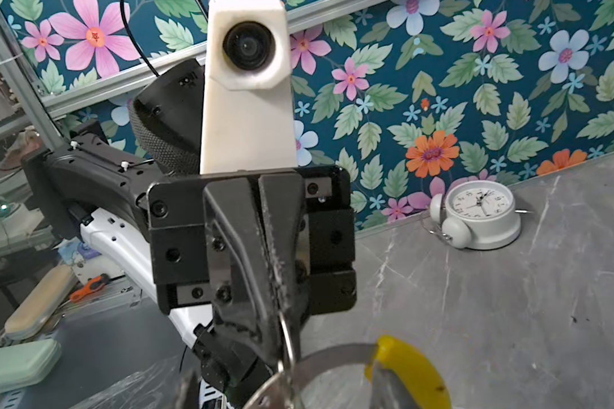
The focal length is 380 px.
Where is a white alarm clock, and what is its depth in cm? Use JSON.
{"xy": [481, 223], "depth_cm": 59.8}
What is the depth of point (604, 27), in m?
0.669
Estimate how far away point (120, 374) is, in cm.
62.0
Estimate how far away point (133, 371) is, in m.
0.617
